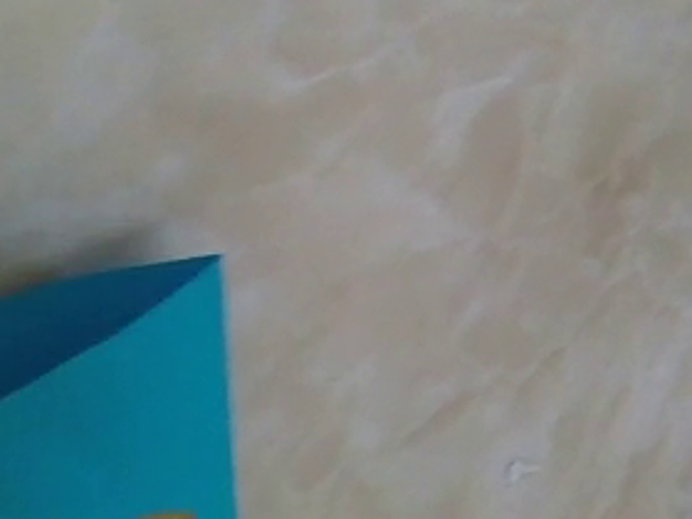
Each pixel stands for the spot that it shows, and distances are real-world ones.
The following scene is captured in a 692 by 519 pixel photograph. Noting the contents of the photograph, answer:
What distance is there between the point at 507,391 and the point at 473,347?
0.080ft

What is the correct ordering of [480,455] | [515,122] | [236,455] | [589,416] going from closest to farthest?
[236,455] → [515,122] → [480,455] → [589,416]

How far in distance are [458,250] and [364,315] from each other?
0.025 meters

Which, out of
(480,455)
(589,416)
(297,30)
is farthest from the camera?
(589,416)

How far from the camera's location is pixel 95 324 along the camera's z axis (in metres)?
0.107

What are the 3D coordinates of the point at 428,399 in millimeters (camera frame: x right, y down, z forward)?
(15, 26, 187)

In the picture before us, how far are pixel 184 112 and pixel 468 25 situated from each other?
0.059 meters

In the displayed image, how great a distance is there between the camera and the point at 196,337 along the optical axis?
4.63 inches

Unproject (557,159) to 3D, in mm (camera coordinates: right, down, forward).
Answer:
(41, -20, 194)

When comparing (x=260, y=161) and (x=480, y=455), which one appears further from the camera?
(x=480, y=455)

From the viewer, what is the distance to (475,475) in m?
0.216

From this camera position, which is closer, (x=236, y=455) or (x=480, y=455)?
(x=236, y=455)

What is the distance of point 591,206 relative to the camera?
0.213 meters

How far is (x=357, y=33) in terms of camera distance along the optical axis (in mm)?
135

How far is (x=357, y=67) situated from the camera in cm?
13.7

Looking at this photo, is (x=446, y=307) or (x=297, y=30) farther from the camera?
(x=446, y=307)

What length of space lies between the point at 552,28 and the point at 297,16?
0.220ft

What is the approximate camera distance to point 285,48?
125 mm

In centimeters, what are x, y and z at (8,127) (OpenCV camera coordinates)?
(-3.5, -1.4, 9.7)

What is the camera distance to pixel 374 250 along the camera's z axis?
156 millimetres

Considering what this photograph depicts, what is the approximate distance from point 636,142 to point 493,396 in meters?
0.065

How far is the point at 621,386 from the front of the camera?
0.267 meters
